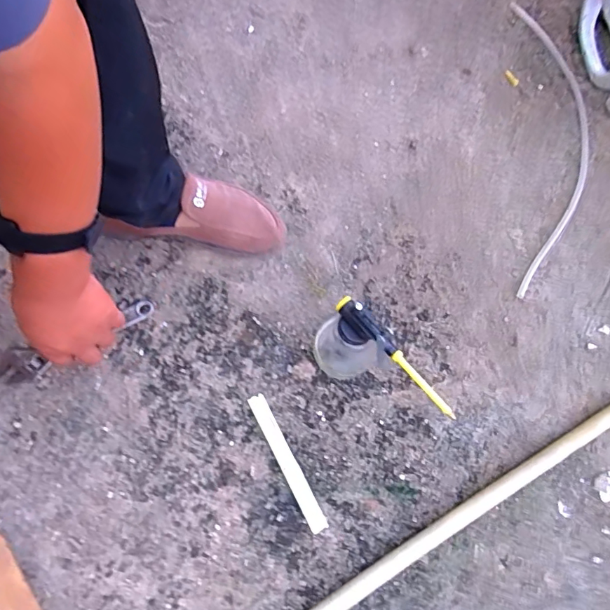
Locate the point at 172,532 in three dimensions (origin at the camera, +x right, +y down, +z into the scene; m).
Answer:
(-0.152, 0.261, 0.521)

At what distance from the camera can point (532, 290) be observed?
2.042ft

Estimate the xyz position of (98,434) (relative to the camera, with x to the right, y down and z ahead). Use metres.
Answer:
(-0.253, 0.158, 0.555)

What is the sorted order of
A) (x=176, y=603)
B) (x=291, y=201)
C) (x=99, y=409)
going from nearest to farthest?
(x=176, y=603)
(x=99, y=409)
(x=291, y=201)

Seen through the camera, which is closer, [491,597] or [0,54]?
[0,54]

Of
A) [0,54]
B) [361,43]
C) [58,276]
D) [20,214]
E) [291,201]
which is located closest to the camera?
[0,54]

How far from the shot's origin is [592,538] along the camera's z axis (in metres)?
0.53

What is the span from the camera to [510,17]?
2.517ft

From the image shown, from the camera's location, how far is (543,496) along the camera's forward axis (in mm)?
542

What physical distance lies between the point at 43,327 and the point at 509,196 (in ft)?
2.07

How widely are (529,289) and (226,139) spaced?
50.1cm

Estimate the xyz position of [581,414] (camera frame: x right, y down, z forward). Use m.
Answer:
(0.347, 0.138, 0.569)

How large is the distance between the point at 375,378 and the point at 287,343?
123 mm

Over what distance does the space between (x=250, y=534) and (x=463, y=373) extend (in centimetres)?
32.9

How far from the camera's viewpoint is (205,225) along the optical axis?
23.26 inches

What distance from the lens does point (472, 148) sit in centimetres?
70.0

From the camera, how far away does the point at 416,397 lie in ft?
1.90

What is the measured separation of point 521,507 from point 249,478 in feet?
1.06

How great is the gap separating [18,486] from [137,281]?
28.2 cm

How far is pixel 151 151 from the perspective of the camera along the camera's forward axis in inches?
19.71

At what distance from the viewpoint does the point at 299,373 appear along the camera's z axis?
1.927 ft

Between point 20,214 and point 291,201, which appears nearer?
point 20,214

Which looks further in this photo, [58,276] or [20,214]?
[58,276]
